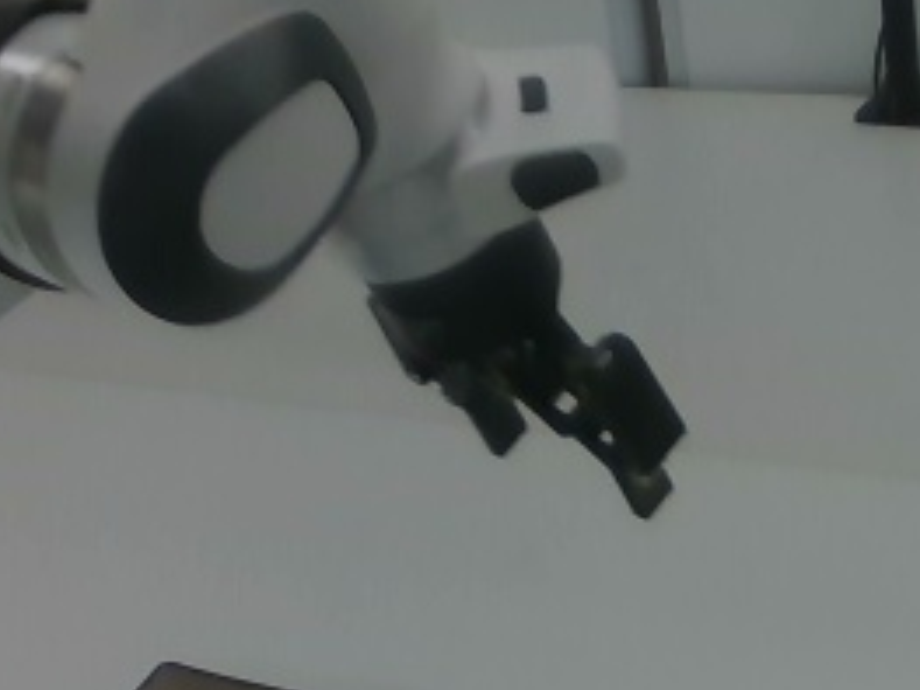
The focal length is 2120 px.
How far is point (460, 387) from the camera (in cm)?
92.3
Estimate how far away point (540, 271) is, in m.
0.846
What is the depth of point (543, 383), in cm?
87.7
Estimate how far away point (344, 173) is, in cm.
72.5
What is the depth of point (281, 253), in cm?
71.5
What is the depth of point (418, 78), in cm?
76.0
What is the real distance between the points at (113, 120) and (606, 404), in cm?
24.5
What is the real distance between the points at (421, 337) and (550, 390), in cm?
6.3
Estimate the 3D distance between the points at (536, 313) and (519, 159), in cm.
8.2
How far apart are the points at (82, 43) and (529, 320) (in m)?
0.219
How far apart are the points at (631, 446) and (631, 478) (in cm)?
4.4
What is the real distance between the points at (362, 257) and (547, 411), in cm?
11.5
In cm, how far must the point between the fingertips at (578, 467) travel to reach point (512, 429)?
4.4
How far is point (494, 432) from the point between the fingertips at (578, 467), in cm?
4.5
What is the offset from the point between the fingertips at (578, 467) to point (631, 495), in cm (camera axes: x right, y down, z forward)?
2.4, 1.4, -4.6
